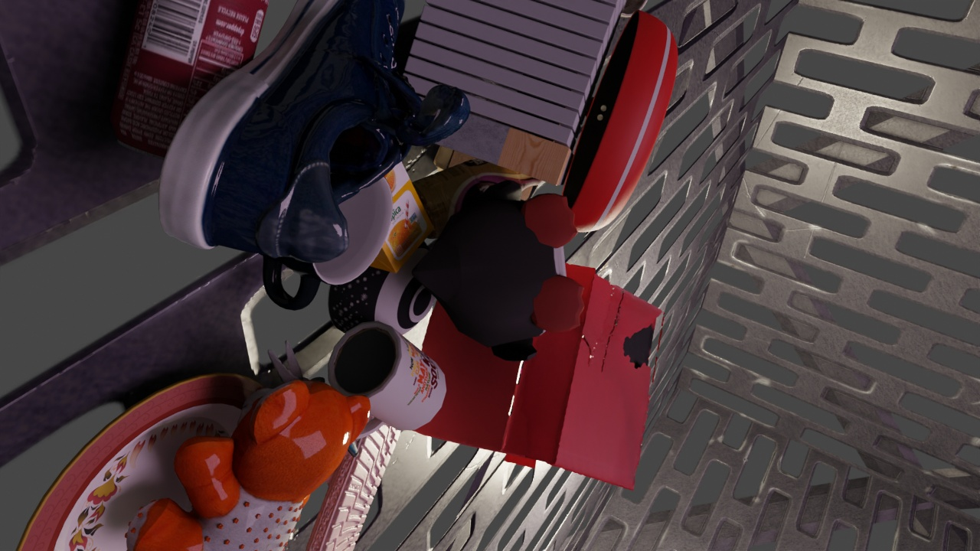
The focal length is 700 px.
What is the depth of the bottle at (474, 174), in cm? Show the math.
Endpoints: (429, 237), (536, 179)
Real size: about 12.2 cm
Apparent size = sqrt((536 - 429)^2 + (237 - 179)^2) = 122 px
Distance = focal length * real size / apparent size = 700 * 12.2 / 122 = 70.0 cm
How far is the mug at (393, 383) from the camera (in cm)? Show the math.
Endpoints: (340, 338), (436, 414)
Real size: about 11.2 cm
Apparent size = sqrt((436 - 340)^2 + (414 - 338)^2) = 122 px
Distance = focal length * real size / apparent size = 700 * 11.2 / 122 = 64.3 cm
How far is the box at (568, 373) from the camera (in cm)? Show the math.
Endpoints: (423, 341), (650, 392)
Real size: about 25.0 cm
Apparent size = sqrt((650 - 423)^2 + (392 - 341)^2) = 233 px
Distance = focal length * real size / apparent size = 700 * 25.0 / 233 = 75.1 cm
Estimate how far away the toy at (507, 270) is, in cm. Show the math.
Endpoints: (505, 180), (505, 360)
Real size: about 17.1 cm
Apparent size = 360 - 180 = 180 px
Distance = focal length * real size / apparent size = 700 * 17.1 / 180 = 66.5 cm
